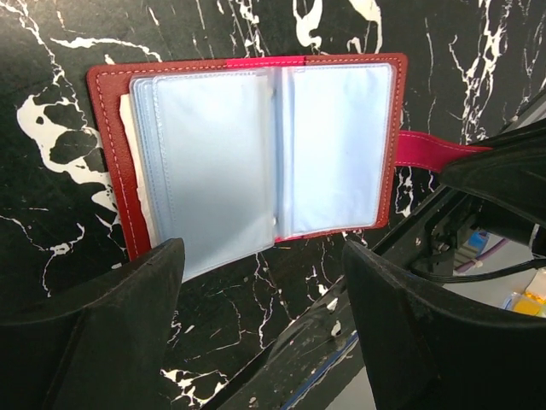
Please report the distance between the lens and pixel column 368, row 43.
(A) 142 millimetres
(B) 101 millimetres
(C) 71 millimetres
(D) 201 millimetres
(D)
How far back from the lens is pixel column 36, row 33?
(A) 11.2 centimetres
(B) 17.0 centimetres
(A)
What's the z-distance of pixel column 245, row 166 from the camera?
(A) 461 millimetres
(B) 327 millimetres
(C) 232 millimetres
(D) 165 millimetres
(D)
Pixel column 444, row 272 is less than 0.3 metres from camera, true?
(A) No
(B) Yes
(A)
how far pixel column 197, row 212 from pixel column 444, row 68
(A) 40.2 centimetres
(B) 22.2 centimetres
(B)
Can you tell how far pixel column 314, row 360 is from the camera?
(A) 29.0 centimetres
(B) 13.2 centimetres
(A)
